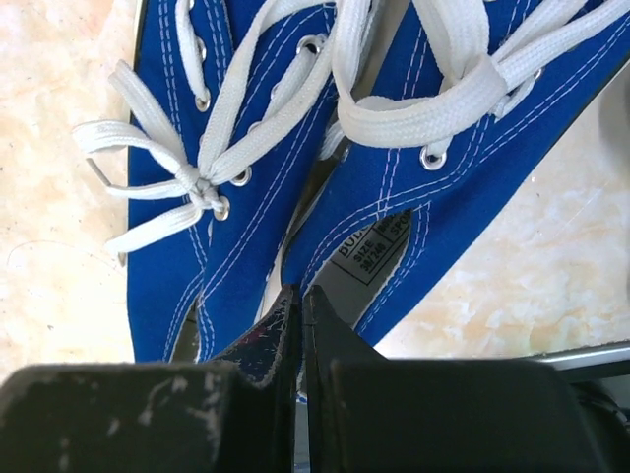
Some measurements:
* **jaw tips to the blue sneaker seen at (x=463, y=115) forward along the gripper's pointing direction:** 1 cm
* **the blue sneaker seen at (x=463, y=115) lateral displacement relative to the gripper:** 4 cm to the right
